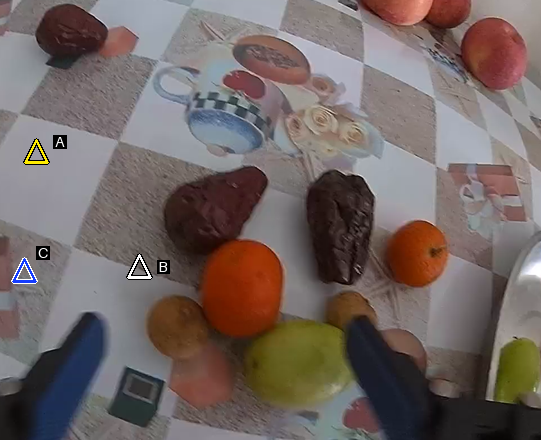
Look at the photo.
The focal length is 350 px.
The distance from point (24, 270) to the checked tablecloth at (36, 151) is 6.4 centimetres.
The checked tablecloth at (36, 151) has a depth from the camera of 14.8 centimetres.
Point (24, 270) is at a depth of 12.9 centimetres.
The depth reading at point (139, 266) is 14.8 centimetres.
